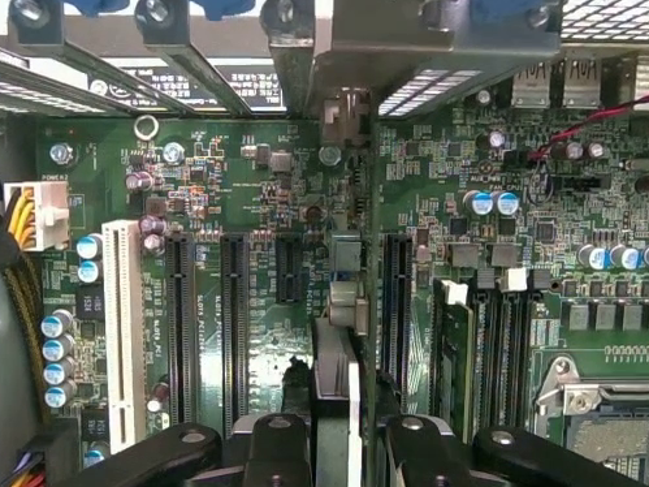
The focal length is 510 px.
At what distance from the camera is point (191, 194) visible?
19.4 centimetres

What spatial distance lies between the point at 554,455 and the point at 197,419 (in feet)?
0.479

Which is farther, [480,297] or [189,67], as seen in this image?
[480,297]

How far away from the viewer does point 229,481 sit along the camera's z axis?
92 millimetres

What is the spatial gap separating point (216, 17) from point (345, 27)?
0.067 feet

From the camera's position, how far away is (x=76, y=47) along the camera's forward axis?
88 mm

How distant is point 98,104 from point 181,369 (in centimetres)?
10.3

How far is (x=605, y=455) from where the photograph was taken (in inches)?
8.33

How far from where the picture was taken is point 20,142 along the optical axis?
18.6cm

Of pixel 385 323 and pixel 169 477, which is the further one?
pixel 385 323

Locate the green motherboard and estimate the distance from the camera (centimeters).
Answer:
(223, 167), 19.3 centimeters

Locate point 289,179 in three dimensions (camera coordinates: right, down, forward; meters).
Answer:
(-0.013, -0.025, 0.194)

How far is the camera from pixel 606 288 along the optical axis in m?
0.204

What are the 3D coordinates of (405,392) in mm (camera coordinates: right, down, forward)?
(31, 58, 203)

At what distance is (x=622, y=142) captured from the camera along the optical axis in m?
0.197

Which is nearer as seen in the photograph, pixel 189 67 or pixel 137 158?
pixel 189 67

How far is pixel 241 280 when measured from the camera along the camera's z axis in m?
0.197

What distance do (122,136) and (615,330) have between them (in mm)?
207

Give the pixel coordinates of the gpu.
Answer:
(337, 388)
